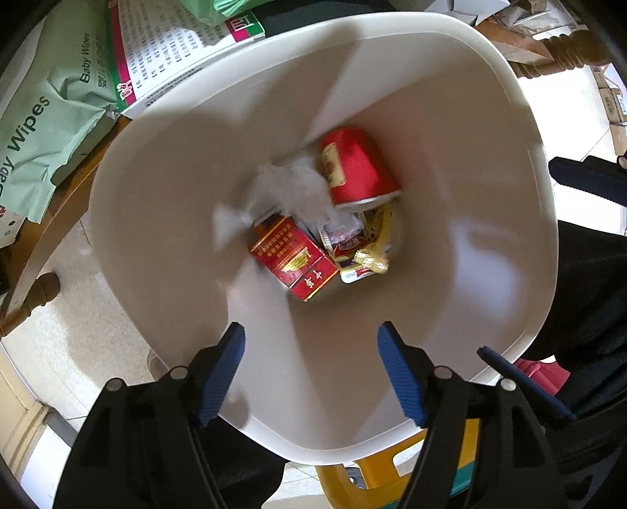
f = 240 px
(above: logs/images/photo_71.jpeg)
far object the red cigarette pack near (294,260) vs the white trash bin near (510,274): red cigarette pack
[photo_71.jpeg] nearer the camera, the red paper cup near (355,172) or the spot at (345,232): red paper cup near (355,172)
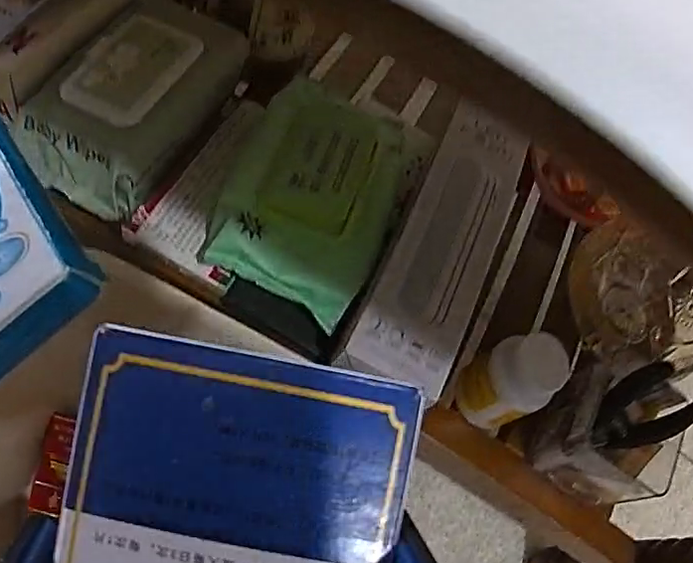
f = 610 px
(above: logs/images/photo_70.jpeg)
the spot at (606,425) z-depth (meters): 0.372
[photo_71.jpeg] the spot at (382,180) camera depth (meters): 0.222
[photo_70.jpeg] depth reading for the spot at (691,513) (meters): 0.648
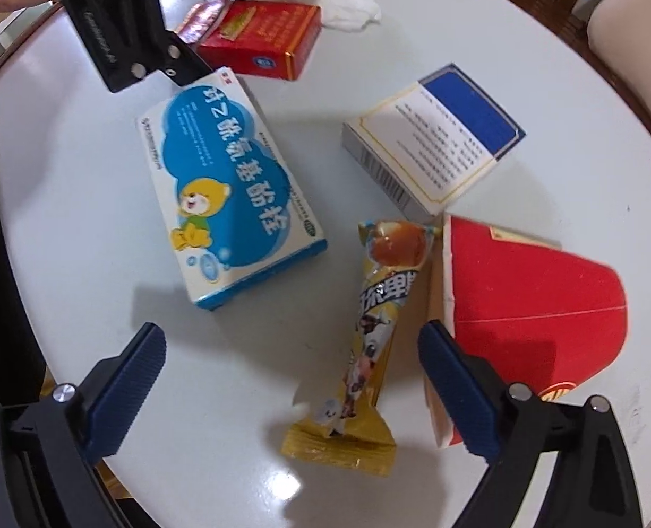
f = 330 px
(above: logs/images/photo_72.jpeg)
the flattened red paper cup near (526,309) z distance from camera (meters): 0.102
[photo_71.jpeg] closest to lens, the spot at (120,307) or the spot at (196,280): spot at (196,280)
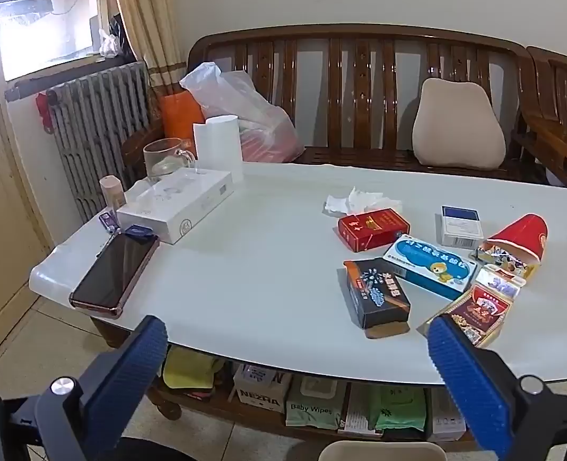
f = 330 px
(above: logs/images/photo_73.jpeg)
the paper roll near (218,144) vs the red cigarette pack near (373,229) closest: red cigarette pack
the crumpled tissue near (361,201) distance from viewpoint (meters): 0.486
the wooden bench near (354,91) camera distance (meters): 1.312
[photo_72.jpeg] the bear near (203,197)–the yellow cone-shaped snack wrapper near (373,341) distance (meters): 0.090
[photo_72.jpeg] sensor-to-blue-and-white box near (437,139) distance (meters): 0.139
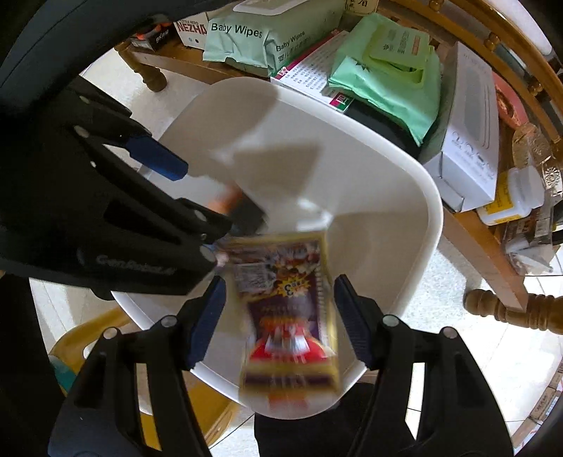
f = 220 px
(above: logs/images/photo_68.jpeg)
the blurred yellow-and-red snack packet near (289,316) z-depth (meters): 0.099
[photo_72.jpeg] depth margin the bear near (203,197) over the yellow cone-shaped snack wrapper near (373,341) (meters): 0.022
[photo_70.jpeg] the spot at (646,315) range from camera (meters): 0.471
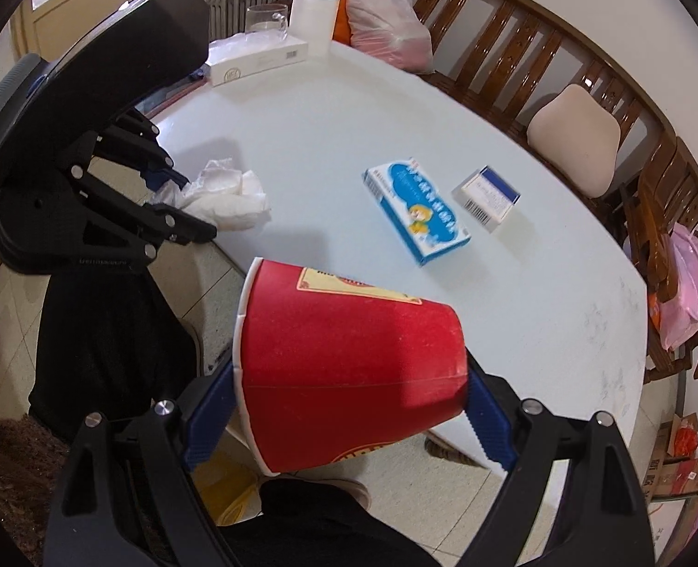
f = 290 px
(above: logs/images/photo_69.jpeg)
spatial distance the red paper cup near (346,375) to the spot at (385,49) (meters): 1.019
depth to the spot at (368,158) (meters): 0.302
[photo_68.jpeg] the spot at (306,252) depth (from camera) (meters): 0.105
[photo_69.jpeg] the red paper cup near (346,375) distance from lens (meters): 0.092
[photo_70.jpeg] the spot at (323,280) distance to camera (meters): 0.375
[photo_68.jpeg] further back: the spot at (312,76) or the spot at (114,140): spot at (312,76)
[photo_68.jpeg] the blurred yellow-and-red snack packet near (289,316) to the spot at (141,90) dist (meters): 0.693
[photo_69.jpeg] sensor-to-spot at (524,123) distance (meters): 0.916
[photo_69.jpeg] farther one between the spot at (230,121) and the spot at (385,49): spot at (385,49)
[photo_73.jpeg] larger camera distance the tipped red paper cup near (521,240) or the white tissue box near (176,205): white tissue box
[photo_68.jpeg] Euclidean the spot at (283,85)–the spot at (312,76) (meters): 0.031
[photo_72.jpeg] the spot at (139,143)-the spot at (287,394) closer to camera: spot at (287,394)
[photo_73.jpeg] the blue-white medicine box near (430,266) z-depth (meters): 0.354
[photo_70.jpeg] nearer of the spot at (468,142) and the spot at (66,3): spot at (66,3)
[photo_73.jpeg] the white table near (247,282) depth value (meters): 0.390
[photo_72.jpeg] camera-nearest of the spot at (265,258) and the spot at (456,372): spot at (456,372)
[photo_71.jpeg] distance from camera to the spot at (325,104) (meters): 0.132
